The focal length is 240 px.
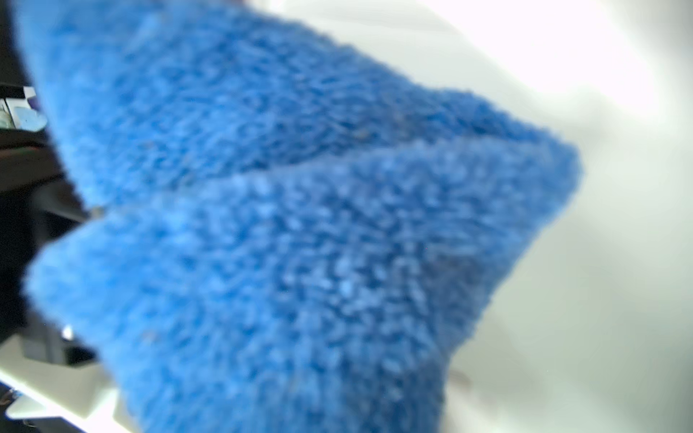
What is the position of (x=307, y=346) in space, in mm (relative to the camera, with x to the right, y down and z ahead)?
(-6, 29, 56)

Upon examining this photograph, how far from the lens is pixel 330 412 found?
0.06 m

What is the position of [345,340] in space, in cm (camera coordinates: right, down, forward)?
(0.2, 2.8, 5.7)

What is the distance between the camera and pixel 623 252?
0.239ft

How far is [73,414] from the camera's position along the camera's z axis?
10.8 cm

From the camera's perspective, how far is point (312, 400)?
0.179 feet

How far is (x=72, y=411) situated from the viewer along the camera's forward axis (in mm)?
108

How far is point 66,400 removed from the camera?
0.11 meters

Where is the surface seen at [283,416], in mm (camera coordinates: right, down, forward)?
(-11, 42, 54)

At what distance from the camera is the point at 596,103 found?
0.225 feet

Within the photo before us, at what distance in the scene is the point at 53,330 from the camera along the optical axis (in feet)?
0.29

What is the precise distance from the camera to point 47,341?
0.293 feet
